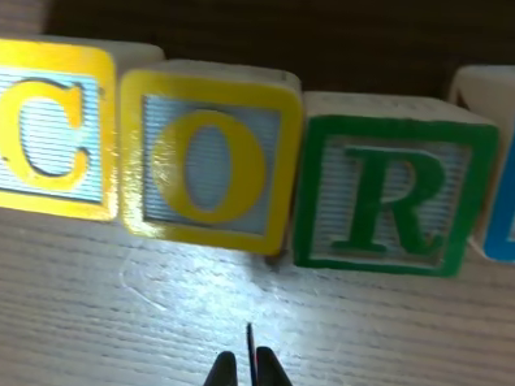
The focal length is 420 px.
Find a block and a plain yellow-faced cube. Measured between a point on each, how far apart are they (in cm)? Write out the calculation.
Block: pixel (31, 86), depth ≈ 7.0 cm
Plain yellow-faced cube: pixel (210, 128), depth ≈ 6.9 cm
Gap in the image plane ≈ 3.1 cm
Depth gap = 7.0 − 6.9 = 0.1 cm
Straight-line distance = √(gap in the image plane² + depth gap²) = √(3.1² + 0.1²) = 3.1 cm
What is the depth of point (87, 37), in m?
0.094
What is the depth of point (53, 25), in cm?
9.4
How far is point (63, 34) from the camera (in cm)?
9.5
